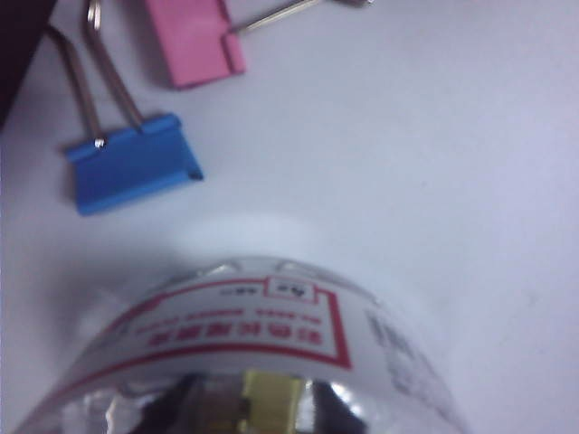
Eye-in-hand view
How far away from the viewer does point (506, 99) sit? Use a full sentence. Measured from the camera, point (506, 99) is 3.4 inches away.
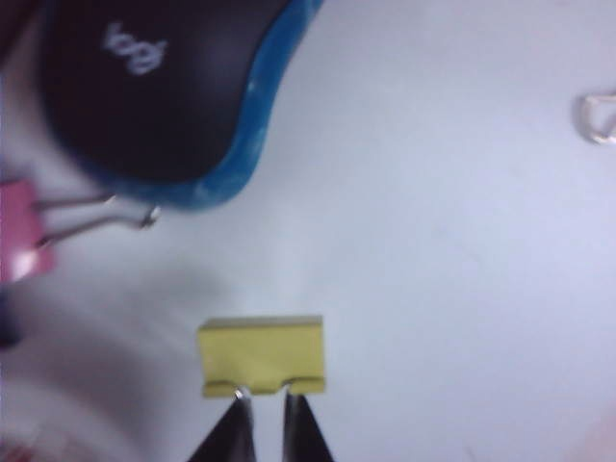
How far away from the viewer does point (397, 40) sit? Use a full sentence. Measured from the camera, point (397, 40) is 4.6 inches away.
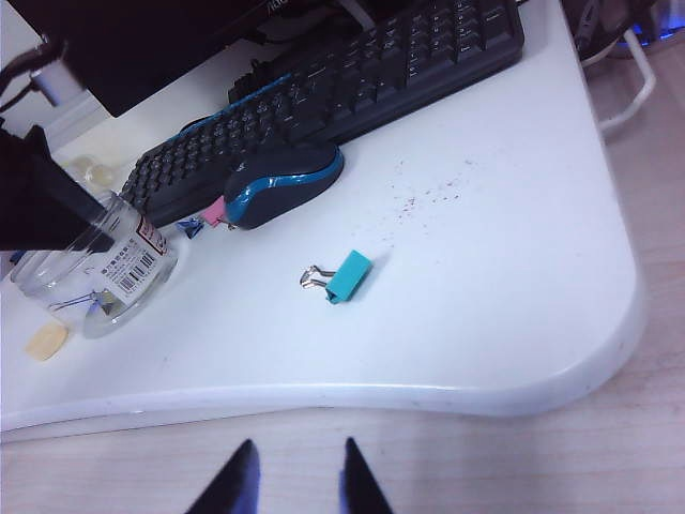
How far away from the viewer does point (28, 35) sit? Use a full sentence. Measured from the camera, point (28, 35) is 25.9 inches away.
